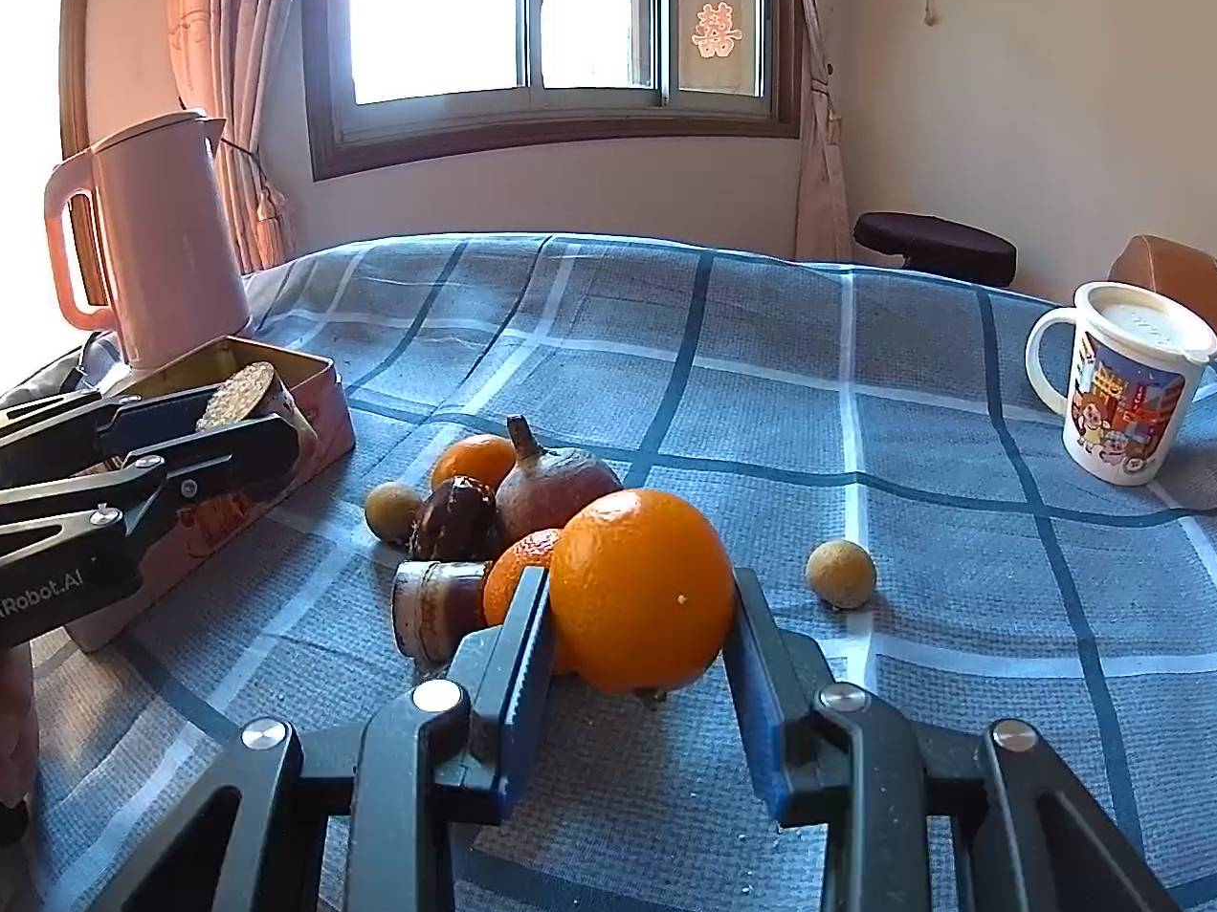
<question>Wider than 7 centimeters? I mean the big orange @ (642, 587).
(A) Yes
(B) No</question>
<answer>B</answer>
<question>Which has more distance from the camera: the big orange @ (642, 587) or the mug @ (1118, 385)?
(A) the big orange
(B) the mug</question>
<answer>B</answer>
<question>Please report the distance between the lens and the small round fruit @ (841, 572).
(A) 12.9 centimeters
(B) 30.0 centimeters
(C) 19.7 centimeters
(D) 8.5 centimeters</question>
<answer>C</answer>
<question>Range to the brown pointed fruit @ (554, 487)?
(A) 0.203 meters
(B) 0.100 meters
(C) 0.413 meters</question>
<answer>A</answer>
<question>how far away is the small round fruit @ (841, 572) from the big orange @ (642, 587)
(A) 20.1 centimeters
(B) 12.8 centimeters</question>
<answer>B</answer>
